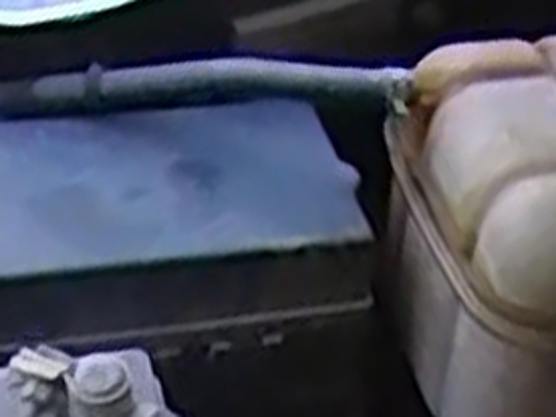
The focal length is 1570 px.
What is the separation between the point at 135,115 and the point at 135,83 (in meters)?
0.014

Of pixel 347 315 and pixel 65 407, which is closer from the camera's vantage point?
pixel 65 407

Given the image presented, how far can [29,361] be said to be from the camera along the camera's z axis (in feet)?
1.573

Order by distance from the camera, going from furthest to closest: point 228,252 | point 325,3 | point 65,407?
point 325,3
point 228,252
point 65,407

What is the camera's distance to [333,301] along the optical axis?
24.16 inches

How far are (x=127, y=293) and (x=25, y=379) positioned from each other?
0.333ft

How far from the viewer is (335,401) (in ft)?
2.217

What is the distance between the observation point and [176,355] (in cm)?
59.8

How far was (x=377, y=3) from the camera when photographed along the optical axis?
67.6 cm

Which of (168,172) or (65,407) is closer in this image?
(65,407)

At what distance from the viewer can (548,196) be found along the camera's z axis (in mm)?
558

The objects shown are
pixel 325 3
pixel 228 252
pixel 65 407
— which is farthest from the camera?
pixel 325 3

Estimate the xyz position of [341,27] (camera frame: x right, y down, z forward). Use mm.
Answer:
(28, -79, 682)

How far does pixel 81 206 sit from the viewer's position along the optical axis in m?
0.588

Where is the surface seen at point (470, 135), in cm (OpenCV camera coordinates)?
(7.2, -2.7, 58.3)

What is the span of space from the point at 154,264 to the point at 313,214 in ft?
0.225

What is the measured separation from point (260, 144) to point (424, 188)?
69mm

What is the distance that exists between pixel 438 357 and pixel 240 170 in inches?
4.25

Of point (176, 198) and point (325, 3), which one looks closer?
point (176, 198)

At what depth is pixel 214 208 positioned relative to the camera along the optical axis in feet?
1.969

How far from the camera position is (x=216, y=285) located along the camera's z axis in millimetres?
590

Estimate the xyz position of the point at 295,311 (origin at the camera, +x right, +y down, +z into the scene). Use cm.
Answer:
(0.7, 4.0, 60.6)

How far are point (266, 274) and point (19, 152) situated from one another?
0.353 ft
